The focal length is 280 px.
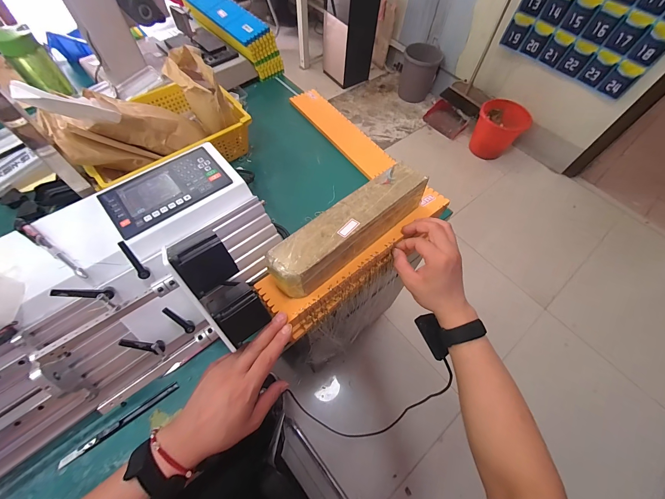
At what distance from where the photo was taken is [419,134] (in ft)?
5.889

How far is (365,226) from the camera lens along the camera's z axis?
15.77 inches

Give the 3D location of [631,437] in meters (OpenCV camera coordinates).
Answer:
(1.114, 0.701, 1.061)

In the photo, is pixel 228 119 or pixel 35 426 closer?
pixel 35 426

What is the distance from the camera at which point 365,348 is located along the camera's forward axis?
1.159 meters

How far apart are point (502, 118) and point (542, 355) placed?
50.33 inches

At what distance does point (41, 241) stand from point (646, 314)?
192.9cm

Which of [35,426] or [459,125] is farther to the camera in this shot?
[459,125]

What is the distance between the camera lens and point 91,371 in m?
0.381

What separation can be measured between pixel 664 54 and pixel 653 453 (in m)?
1.542

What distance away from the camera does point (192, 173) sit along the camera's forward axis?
0.451 metres

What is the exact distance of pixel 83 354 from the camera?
1.219 feet

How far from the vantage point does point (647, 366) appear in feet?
3.772

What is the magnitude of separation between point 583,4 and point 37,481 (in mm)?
2198

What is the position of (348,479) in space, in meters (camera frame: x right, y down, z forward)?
(0.055, 0.779, 0.962)

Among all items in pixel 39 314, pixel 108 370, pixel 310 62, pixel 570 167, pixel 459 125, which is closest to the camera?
pixel 39 314

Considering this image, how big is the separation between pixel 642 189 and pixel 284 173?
214.6 cm

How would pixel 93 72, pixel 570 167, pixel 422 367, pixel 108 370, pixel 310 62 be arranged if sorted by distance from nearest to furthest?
1. pixel 108 370
2. pixel 93 72
3. pixel 422 367
4. pixel 570 167
5. pixel 310 62

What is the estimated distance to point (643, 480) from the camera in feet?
3.261

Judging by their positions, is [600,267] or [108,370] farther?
[600,267]

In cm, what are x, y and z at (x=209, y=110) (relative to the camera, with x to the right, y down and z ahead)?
(-24.0, -27.2, 55.6)

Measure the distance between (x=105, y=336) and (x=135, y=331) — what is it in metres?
0.033

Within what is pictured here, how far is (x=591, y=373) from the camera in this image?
3.768 ft
